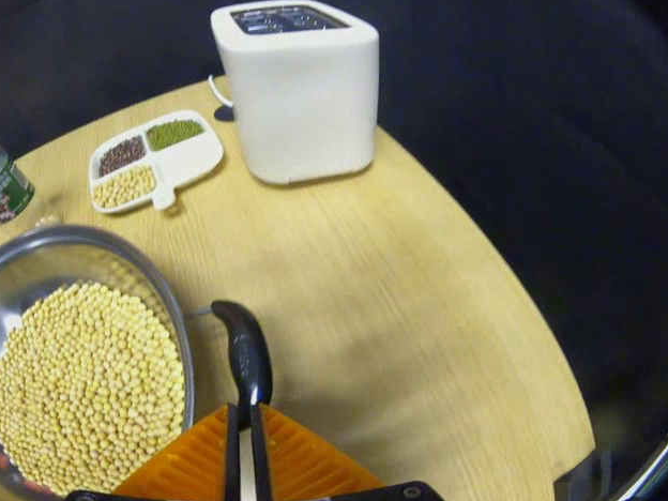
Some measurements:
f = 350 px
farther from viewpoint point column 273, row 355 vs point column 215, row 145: Point column 215, row 145.
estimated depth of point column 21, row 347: 197 mm.
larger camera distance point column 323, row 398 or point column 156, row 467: Point column 323, row 398.
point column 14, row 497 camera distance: 105 mm.
